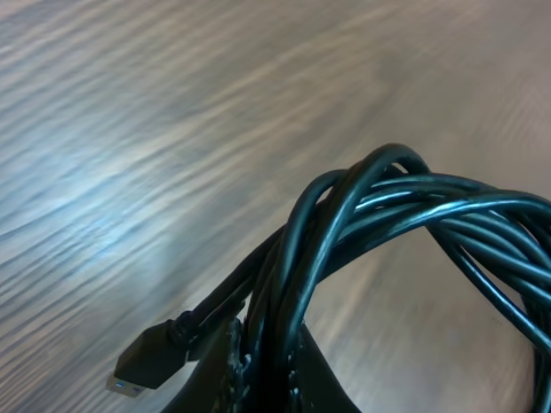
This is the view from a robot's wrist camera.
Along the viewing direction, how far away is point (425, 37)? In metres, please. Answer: 0.365 metres
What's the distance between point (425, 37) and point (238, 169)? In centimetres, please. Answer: 25.2 centimetres
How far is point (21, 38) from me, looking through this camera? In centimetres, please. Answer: 20.3 centimetres
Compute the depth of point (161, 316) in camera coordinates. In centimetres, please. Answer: 20.8 centimetres
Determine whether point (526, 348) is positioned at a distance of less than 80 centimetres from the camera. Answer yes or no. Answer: Yes
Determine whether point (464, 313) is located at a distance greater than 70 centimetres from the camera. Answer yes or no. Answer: No
